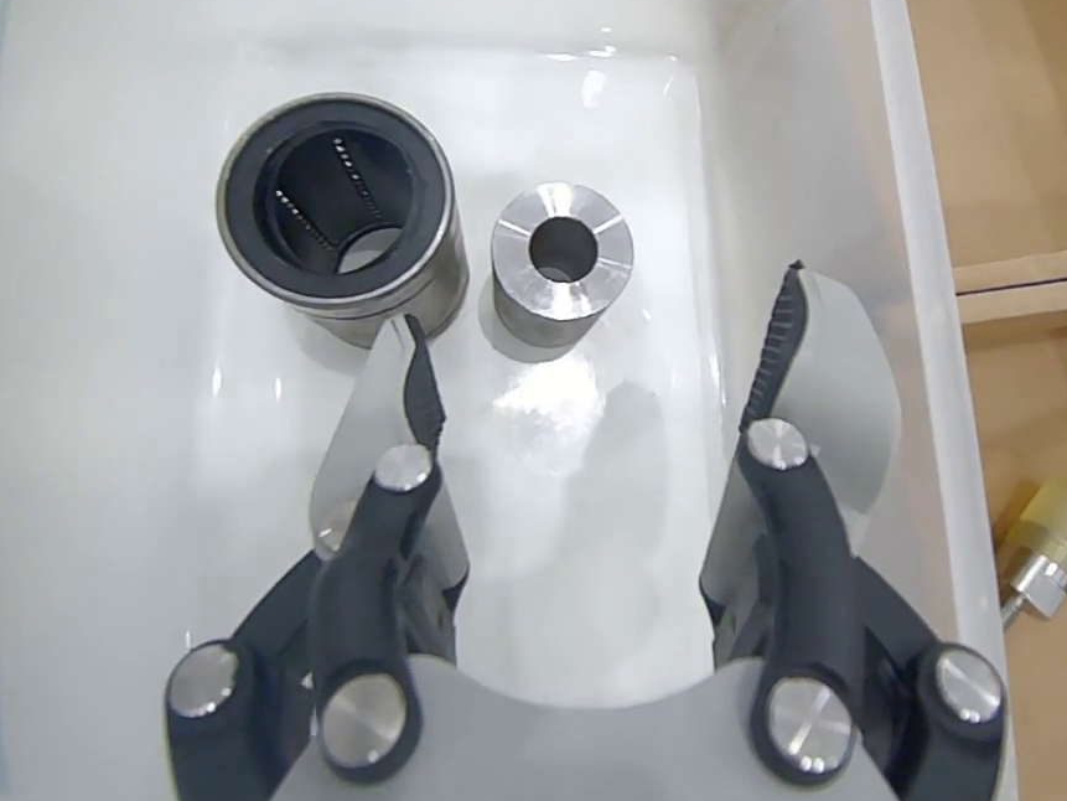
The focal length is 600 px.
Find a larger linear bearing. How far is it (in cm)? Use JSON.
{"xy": [336, 228], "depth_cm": 17.8}
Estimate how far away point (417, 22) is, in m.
0.211
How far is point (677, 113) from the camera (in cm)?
22.7
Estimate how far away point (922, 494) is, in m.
0.126
